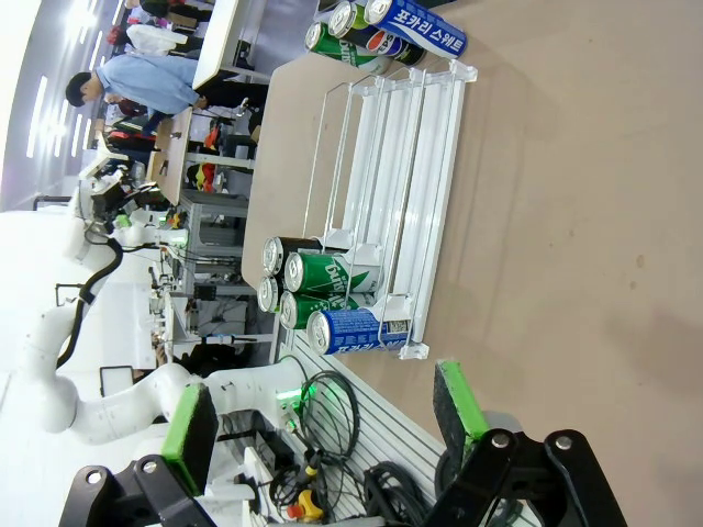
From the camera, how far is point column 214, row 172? Approximately 3699 millimetres.
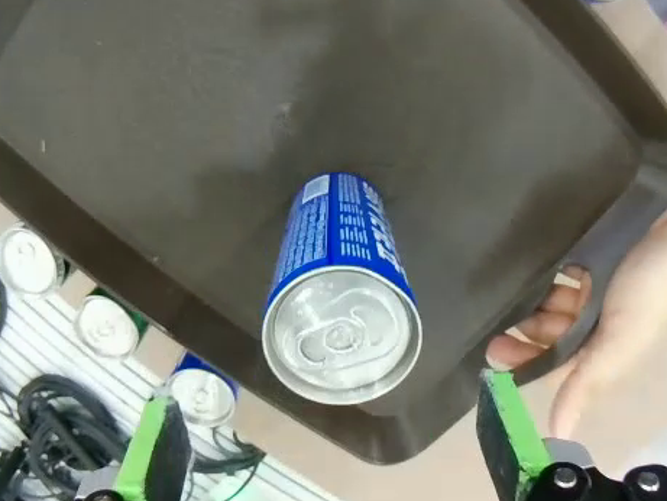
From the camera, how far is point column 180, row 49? Approximately 273 millimetres.
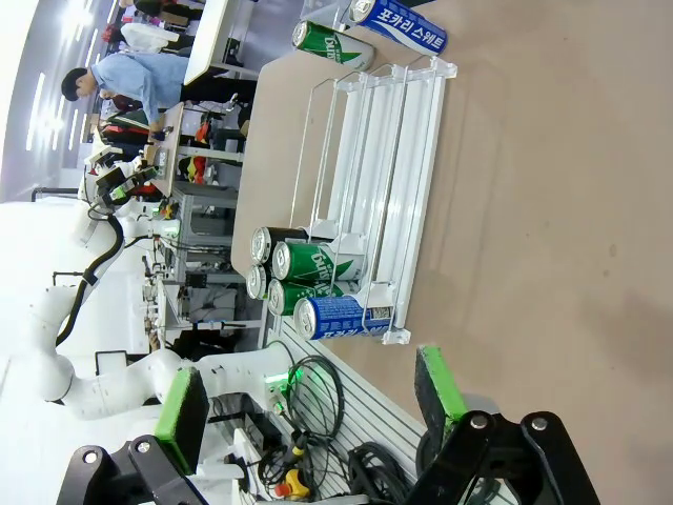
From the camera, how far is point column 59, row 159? Approximately 4749 millimetres.
